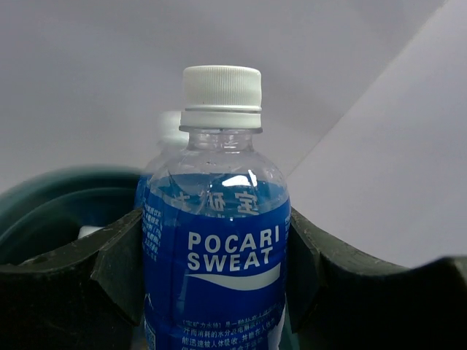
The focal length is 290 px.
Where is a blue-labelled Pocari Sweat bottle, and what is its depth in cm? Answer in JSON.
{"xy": [216, 208], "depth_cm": 9.4}
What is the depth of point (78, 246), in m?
0.09
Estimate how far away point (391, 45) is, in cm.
51.0
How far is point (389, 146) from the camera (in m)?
0.53
